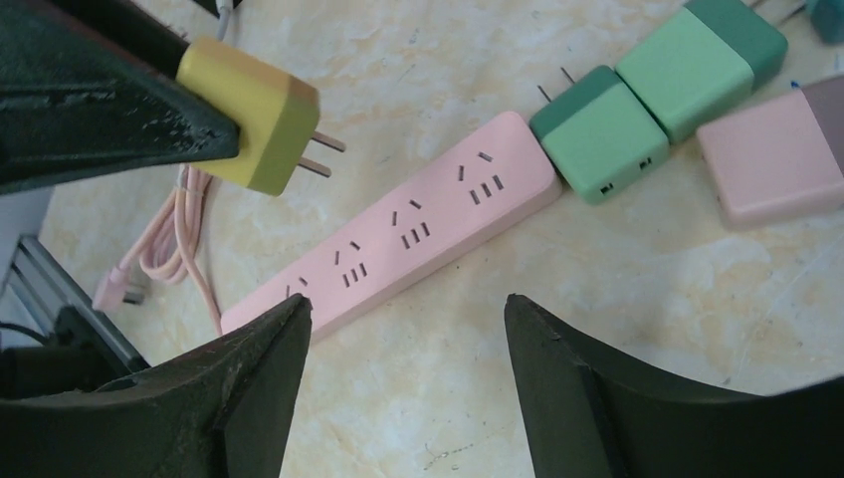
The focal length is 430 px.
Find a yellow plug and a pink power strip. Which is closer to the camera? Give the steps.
Yellow plug: at (259, 95), depth ≈ 13.8 cm
Pink power strip: at (491, 183), depth ≈ 19.8 cm
Depths: 13.8 < 19.8
Closer to the camera: yellow plug
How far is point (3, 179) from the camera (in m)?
0.122
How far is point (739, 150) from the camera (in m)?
0.151
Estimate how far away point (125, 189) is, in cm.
45.2
